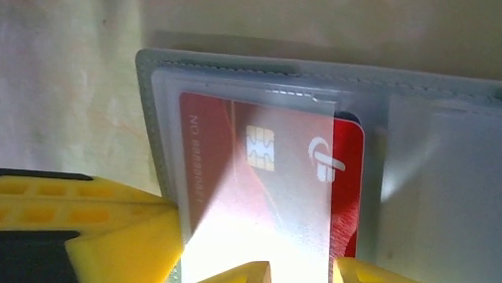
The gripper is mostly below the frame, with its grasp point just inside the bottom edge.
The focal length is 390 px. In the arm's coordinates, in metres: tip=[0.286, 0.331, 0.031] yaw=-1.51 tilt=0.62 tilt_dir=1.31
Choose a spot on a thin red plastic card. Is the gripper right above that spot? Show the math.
Thin red plastic card: at (262, 150)
Going straight down, the gripper lands at: (317, 263)
Error right in the image ~ -0.015 m
Error up in the image ~ 0.028 m
Image right, in the arm's axes = (cos(yaw), sin(yaw)) = (cos(-1.51), sin(-1.51)) = (0.061, -0.998)
Image up, in the arm's axes = (-sin(yaw), cos(yaw)) = (0.998, 0.061)
Move = error right * image right + error up * image up = -0.015 * (0.061, -0.998) + 0.028 * (0.998, 0.061) = (0.027, 0.017) m
Goal = tip + move = (0.286, 0.331) + (0.027, 0.017) = (0.313, 0.348) m
Distance to move = sqrt(0.027**2 + 0.017**2) = 0.032 m
Lined up (within 0.02 m)? 0.032 >= 0.02, so no
